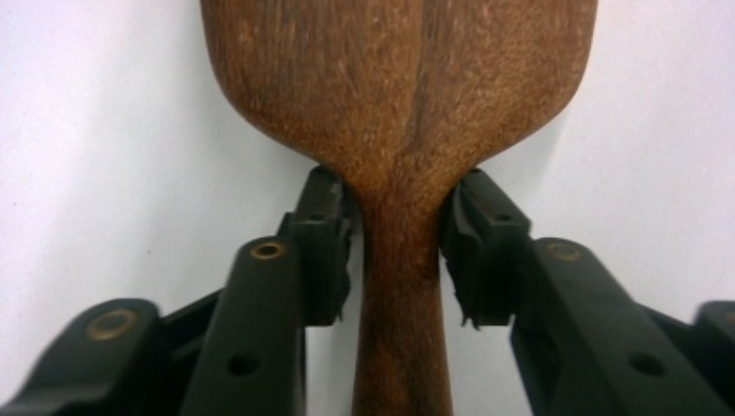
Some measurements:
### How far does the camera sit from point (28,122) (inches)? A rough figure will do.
4

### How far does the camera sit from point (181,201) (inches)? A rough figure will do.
4

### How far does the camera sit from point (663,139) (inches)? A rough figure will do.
4

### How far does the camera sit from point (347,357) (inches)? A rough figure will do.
4

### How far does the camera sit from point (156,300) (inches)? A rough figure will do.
4

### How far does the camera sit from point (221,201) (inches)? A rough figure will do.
4

